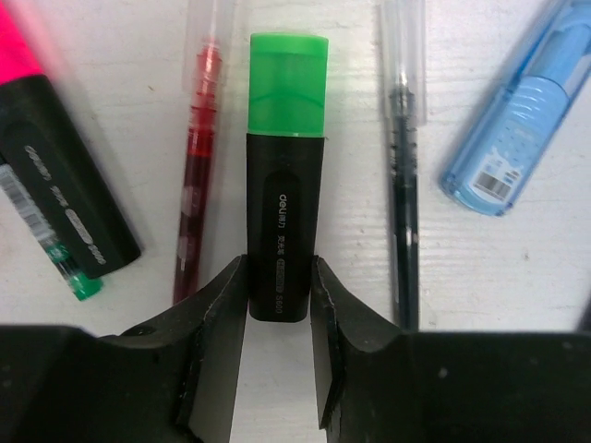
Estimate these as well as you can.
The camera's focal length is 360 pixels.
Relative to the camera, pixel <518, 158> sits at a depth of 12.6 cm.
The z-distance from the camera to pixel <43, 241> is 13.8 cm.
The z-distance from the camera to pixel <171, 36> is 12.7 cm.
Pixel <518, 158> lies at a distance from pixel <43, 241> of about 17.9 cm.
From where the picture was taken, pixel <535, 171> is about 14.0 cm away.
